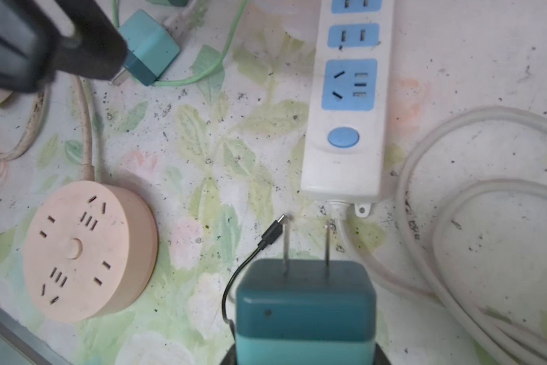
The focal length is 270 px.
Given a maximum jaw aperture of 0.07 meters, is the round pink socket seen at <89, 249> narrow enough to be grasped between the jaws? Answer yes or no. no
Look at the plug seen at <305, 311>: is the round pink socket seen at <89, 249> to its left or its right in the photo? left
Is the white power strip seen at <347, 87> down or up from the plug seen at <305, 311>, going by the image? up
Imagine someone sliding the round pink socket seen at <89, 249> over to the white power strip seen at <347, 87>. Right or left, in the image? right
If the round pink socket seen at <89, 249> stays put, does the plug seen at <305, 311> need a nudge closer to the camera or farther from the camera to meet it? farther
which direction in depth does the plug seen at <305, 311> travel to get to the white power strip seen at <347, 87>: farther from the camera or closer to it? farther
